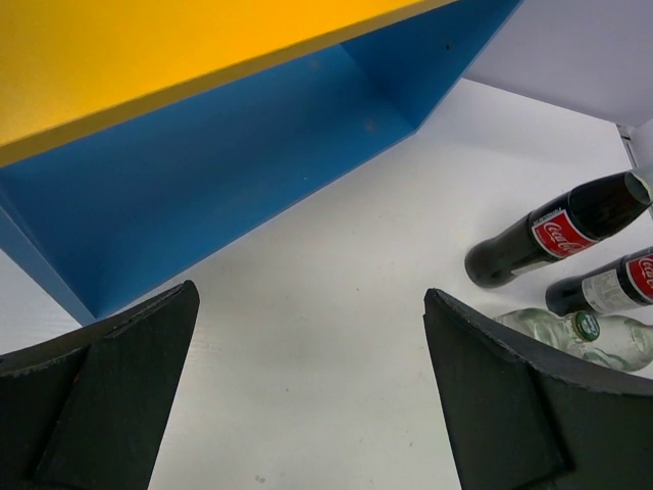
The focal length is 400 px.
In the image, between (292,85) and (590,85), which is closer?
(292,85)

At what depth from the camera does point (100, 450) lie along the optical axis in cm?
8.8

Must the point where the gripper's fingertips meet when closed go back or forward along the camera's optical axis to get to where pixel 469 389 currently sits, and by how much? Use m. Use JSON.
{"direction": "back", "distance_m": 0.047}

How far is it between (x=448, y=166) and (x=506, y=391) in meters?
0.572

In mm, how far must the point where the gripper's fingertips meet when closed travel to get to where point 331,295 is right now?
322

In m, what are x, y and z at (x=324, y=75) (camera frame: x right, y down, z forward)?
(0.000, -0.257, 0.591)

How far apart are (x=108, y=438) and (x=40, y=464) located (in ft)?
0.066

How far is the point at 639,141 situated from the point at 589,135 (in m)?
0.171

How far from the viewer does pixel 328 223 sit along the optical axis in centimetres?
50.5

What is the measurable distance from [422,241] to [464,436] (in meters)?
0.451

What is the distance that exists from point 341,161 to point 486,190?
0.244 meters

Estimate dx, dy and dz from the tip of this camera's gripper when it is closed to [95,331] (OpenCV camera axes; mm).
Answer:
(-50, 3, -53)

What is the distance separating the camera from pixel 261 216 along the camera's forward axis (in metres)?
0.471

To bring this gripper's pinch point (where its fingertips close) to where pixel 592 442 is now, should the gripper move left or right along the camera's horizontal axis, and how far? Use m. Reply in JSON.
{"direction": "right", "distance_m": 0.045}

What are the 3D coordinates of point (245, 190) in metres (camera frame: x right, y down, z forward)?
(-0.095, -0.068, 0.477)

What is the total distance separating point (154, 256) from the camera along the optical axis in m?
0.414

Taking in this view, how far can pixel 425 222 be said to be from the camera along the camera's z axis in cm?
55.6

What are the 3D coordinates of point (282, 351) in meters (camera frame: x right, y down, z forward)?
(-0.046, 0.111, 0.426)

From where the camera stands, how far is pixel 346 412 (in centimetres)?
42.3

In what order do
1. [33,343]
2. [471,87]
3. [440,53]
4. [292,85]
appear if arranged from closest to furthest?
[33,343]
[440,53]
[292,85]
[471,87]

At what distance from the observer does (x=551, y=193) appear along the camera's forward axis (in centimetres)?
66.8

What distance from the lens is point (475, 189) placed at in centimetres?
61.3

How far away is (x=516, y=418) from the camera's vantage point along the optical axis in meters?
0.078

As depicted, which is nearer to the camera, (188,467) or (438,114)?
(188,467)

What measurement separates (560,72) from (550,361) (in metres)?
0.816

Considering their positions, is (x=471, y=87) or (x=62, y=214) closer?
(x=62, y=214)

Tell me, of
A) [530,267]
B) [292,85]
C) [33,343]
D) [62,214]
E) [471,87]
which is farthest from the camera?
[471,87]
